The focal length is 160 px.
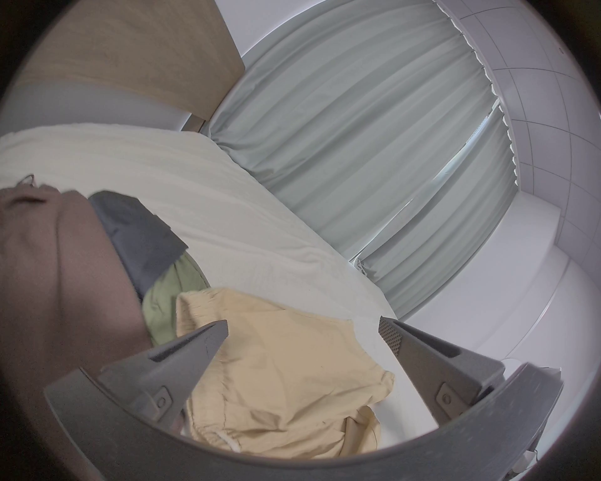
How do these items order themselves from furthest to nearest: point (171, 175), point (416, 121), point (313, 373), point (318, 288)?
1. point (416, 121)
2. point (318, 288)
3. point (171, 175)
4. point (313, 373)

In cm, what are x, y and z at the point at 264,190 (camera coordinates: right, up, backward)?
(-21.0, 29.2, -91.7)

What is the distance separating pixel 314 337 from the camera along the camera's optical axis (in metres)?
0.29

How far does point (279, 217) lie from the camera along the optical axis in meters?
0.75

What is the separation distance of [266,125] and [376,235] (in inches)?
44.10

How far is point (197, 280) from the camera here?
0.18 metres

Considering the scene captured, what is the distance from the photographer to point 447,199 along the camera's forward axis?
1076 millimetres

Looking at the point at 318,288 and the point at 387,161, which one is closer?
the point at 318,288

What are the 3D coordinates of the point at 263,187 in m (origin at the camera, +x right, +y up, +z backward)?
(-0.225, 0.323, -0.951)

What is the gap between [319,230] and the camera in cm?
120.0

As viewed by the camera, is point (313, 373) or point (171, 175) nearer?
point (313, 373)

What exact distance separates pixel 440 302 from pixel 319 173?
2097 millimetres

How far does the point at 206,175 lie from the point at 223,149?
536mm

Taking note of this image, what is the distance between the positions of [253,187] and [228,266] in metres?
0.61

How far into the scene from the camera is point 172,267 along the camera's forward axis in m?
0.16

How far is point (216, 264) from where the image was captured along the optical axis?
0.852 ft

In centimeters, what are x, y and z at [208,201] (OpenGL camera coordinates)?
(-23.3, 10.1, -37.4)

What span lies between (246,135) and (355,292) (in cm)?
108.2

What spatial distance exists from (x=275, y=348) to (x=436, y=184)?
1.55 meters

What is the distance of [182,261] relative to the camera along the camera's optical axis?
0.18m

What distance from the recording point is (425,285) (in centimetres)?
152.5

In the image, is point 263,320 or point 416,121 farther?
point 416,121

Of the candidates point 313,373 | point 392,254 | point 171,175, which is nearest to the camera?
point 313,373
